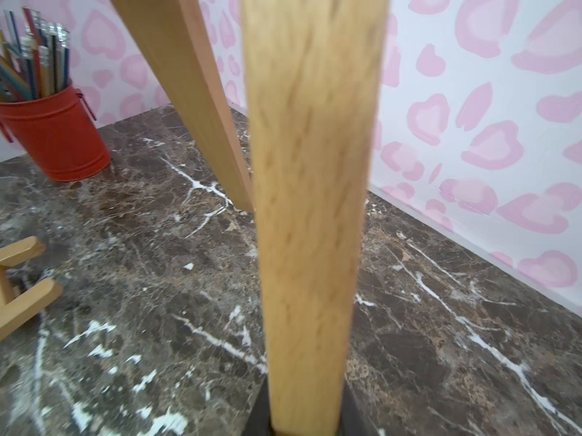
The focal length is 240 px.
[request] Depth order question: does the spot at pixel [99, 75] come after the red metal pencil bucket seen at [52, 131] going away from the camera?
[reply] yes
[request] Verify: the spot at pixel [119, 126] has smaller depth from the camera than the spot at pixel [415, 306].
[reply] no
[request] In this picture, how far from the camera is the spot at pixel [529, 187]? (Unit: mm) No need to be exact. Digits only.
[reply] 299
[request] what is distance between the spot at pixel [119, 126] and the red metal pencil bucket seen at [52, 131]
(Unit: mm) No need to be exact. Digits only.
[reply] 161
